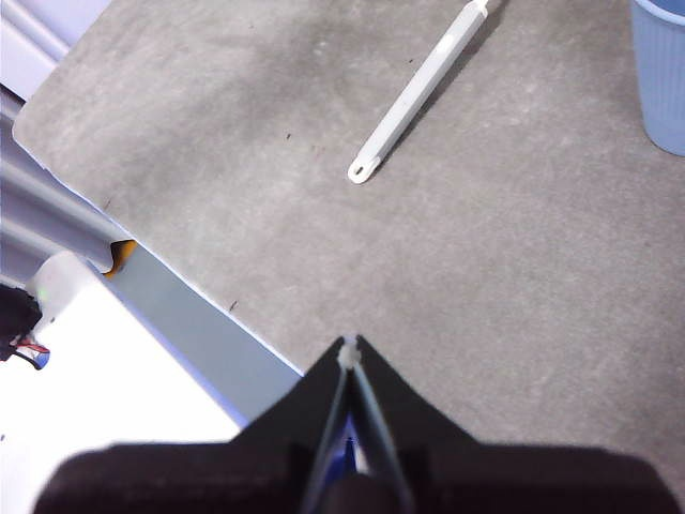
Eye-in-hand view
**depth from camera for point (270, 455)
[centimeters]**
5.6 cm

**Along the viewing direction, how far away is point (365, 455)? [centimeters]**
10.2 cm

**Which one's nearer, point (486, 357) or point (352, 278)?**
point (486, 357)

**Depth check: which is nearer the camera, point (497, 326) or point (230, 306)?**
point (497, 326)

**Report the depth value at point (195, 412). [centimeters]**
34.2 cm

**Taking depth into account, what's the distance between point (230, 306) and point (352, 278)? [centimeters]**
10.4 cm

